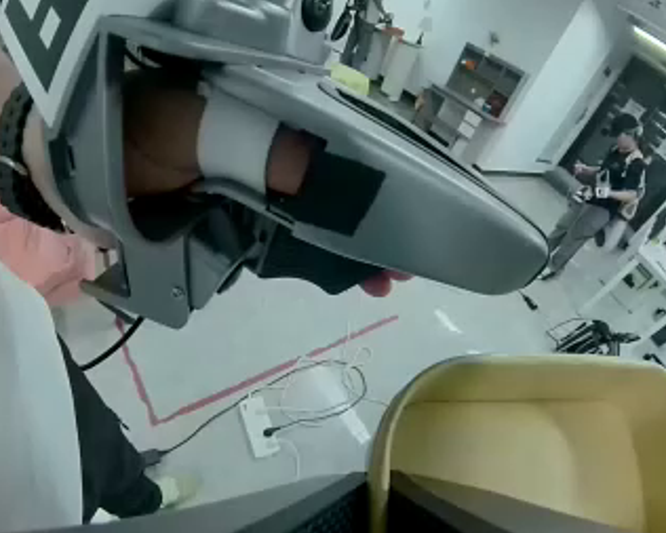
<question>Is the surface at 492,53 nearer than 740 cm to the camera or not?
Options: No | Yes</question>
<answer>Yes</answer>
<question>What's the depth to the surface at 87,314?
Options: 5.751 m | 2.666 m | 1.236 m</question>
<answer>1.236 m</answer>
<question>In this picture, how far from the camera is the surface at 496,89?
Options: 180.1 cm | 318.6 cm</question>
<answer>318.6 cm</answer>
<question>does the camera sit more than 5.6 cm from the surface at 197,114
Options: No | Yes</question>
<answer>Yes</answer>
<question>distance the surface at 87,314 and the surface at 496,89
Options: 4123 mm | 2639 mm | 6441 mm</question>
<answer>4123 mm</answer>
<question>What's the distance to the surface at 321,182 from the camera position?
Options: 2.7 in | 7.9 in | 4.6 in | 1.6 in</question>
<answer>4.6 in</answer>
